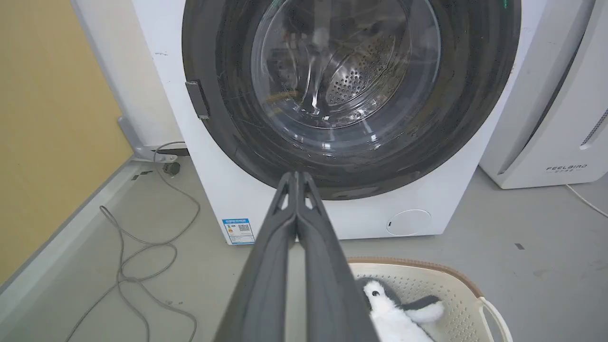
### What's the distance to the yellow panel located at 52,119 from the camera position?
676 millimeters

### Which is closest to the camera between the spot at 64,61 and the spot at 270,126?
the spot at 270,126

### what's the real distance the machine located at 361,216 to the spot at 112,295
693 millimeters

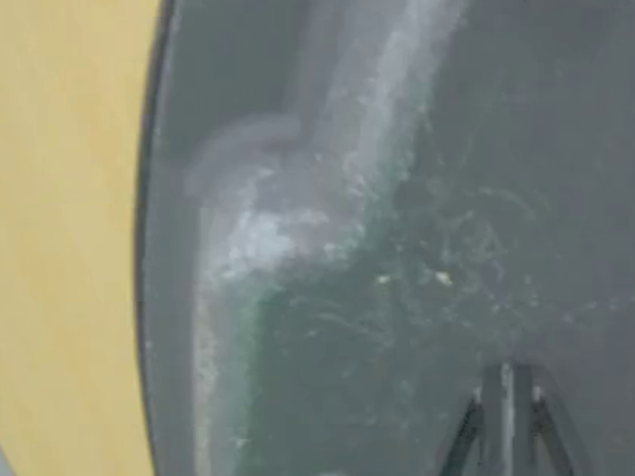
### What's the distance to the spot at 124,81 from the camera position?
612 millimeters

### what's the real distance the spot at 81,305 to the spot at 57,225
62 millimeters

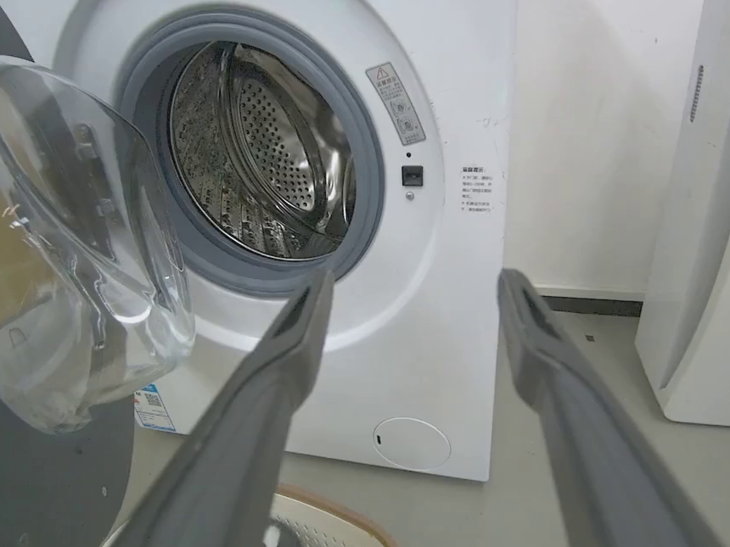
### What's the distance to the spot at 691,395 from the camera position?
622 millimeters

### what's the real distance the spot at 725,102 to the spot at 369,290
504 millimeters

